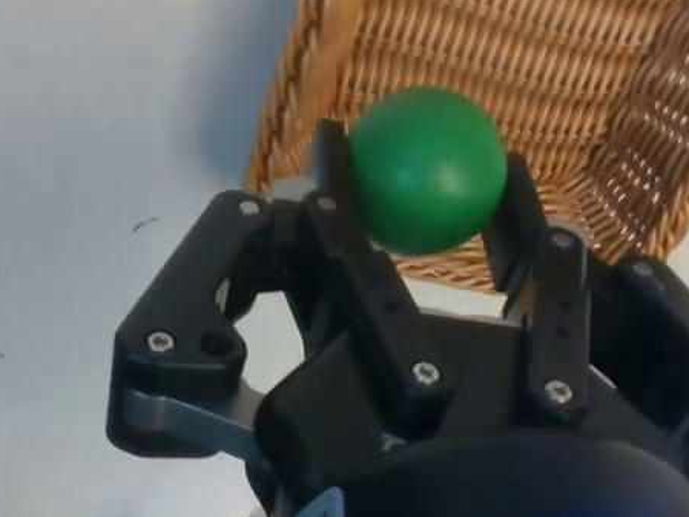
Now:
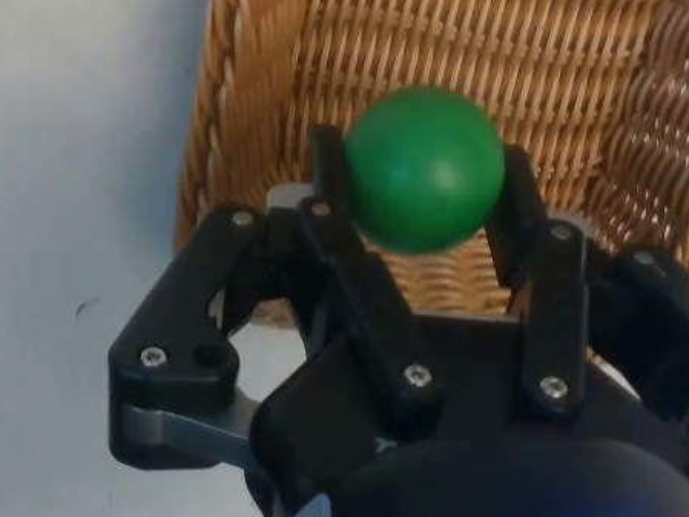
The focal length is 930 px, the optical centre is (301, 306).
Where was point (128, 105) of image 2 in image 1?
[204, 53]
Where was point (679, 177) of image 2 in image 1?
[671, 152]
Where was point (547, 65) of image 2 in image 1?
[570, 48]
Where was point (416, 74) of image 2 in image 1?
[461, 47]
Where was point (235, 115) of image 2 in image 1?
[311, 77]
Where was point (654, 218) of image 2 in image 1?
[646, 185]
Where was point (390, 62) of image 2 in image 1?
[439, 36]
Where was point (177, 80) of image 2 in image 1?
[250, 35]
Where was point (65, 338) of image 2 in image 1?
[121, 253]
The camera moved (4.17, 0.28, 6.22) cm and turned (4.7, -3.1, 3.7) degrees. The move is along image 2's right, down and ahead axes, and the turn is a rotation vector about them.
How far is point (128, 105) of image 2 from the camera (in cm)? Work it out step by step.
In image 1: (204, 53)
Lens distortion: small
Without the rotation = (204, 53) rotated by (-4.7, 3.1, -3.7) degrees = (243, 139)
Disparity in x = 243 - 128 = 115 px
Pixels from centre = 243 - 301 = -58 px
Depth = (focal length * move right - pixels from centre * move ahead) / disparity = (930 * 4.17 - (-58) * 6.22) / 115 = (3878.1 - (-360.76)) / 115 = 4238.86 / 115 = 36.9 cm
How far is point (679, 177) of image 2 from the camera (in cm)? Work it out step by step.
In image 1: (671, 152)
Lens distortion: small
Without the rotation = (671, 152) rotated by (-4.7, 3.1, -3.7) degrees = (718, 201)
Disparity in x = 718 - 679 = 39 px
Pixels from centre = 718 - 301 = 417 px
Depth = (focal length * move right - pixels from centre * move ahead) / disparity = (930 * 4.17 - 417 * 6.22) / 39 = (3878.1 - 2593.74) / 39 = 1284.36 / 39 = 32.9 cm
